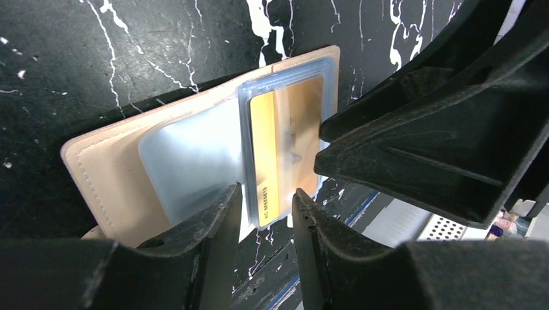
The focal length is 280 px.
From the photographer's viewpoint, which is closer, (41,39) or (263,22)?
(41,39)

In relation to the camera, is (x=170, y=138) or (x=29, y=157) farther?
(x=170, y=138)

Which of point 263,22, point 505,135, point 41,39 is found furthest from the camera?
point 263,22

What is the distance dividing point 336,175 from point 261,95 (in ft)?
0.19

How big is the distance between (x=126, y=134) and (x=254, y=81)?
0.07 metres

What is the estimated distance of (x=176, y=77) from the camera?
0.377 feet

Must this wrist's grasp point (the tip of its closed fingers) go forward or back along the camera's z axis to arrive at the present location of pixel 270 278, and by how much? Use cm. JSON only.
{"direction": "forward", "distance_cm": 9.9}

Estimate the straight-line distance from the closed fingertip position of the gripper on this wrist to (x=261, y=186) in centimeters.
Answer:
2.0

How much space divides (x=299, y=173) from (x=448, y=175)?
0.09 m

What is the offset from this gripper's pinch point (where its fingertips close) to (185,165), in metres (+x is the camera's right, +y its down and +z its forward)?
(-0.036, -0.014, -0.021)

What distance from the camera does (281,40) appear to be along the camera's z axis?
5.79 inches

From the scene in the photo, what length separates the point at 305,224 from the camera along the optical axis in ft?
0.30

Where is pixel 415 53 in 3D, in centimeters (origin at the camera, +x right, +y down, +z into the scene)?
(14.3, -10.2, 27.3)

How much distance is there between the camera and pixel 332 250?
0.06m

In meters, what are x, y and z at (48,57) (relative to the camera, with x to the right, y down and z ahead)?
(-0.067, -0.031, 0.084)

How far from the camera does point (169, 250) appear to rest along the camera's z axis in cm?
6.6

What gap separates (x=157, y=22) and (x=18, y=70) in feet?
0.15

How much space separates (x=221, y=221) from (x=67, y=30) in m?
0.08

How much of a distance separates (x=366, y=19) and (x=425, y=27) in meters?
0.11

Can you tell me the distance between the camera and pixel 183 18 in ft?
0.35

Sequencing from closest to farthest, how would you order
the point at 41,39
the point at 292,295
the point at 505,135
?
the point at 41,39 < the point at 505,135 < the point at 292,295

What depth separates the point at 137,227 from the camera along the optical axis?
4.85 inches

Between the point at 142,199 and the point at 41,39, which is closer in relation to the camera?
the point at 41,39

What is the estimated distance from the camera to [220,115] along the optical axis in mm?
133

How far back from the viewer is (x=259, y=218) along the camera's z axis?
0.598 ft

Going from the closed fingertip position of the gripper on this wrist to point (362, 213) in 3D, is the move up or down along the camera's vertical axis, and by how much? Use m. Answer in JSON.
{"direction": "down", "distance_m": 0.051}

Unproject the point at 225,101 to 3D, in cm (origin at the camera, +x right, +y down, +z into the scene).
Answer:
(-2.1, -2.7, 13.3)
